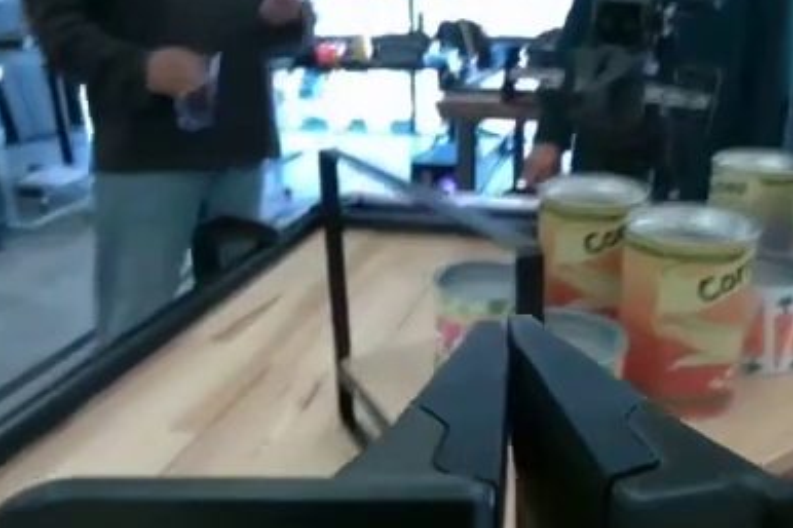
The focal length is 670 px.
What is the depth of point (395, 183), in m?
0.295
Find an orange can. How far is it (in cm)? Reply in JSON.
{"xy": [691, 243], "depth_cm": 32.3}
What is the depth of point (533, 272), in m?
0.211
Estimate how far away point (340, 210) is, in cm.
39.2
